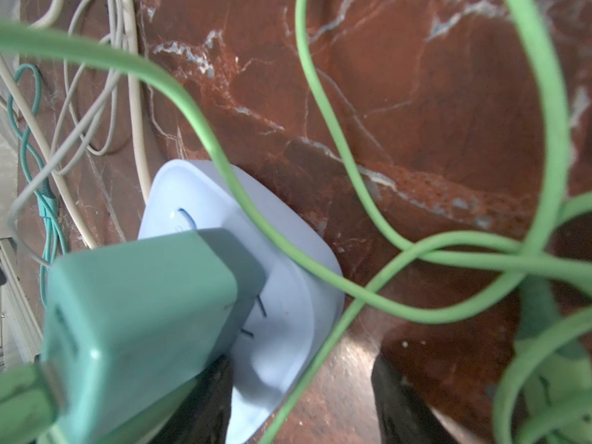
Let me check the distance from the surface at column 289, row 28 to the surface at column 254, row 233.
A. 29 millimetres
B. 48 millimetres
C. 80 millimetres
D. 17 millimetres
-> C. 80 millimetres
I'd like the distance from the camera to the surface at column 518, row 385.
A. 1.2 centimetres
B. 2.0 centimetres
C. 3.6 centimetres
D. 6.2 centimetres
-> D. 6.2 centimetres
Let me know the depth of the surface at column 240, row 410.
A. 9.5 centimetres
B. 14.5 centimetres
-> A. 9.5 centimetres
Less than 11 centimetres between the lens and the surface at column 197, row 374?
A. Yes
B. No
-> A. Yes
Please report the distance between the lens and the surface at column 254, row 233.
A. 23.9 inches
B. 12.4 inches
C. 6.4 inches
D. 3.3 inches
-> D. 3.3 inches
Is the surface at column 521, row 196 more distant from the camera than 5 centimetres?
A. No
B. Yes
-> B. Yes
